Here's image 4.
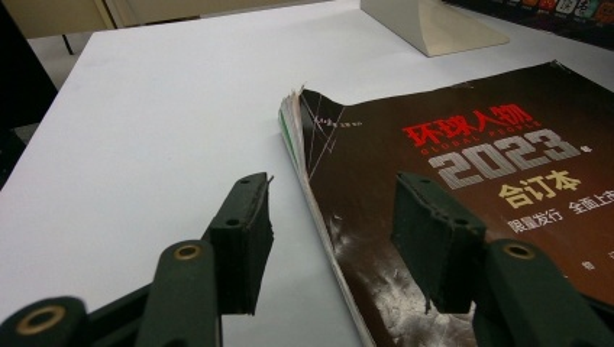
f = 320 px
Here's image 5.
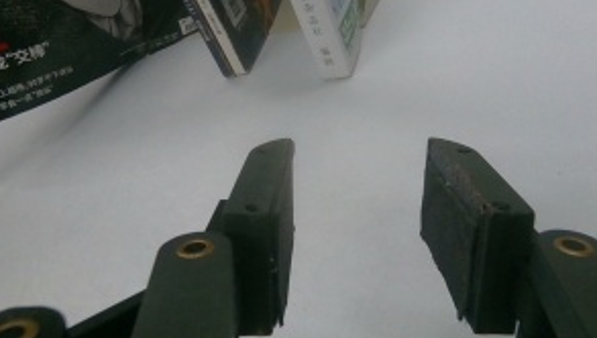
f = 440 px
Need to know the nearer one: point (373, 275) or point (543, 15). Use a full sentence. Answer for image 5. Between point (543, 15) and point (373, 275), the nearer to the camera turns out to be point (373, 275).
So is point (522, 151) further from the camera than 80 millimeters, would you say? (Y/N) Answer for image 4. Y
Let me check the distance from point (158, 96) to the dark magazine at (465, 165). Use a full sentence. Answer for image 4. distance from point (158, 96) to the dark magazine at (465, 165) is roughly 212 millimeters
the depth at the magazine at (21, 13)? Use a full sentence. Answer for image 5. The magazine at (21, 13) appears at a camera distance of 258 millimeters.
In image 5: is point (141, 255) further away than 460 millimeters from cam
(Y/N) N
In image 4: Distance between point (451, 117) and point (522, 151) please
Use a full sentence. The direct distance between point (451, 117) and point (522, 151) works out to 42 millimeters.
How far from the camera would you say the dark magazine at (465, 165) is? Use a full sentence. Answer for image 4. The photo places the dark magazine at (465, 165) at a depth of 159 millimeters.
